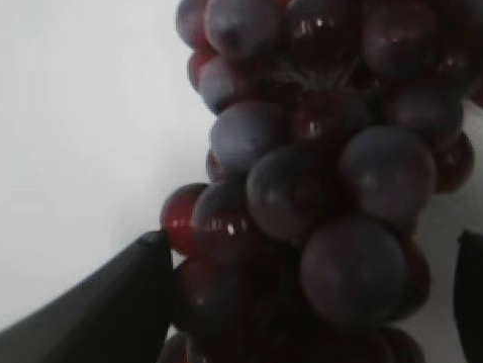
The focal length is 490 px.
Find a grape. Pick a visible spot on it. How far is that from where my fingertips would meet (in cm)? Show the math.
Where the fingertips would meet: pixel (314, 271), depth ≈ 12.0 cm
Grape: pixel (374, 60), depth ≈ 10.5 cm
Forward = object depth - fingertip depth = 10.5 - 12.0 = -1.5 cm
Right of the fingertips ≈ 1.2 cm
Down from the fingertips ≈ -4.9 cm
Straight-line distance = √(forward² + right² + down²) = √((-1.5)² + 1.2² + (-4.9)²) = 5.3 cm
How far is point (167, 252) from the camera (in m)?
0.115
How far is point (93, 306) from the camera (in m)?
0.085
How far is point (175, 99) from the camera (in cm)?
15.2
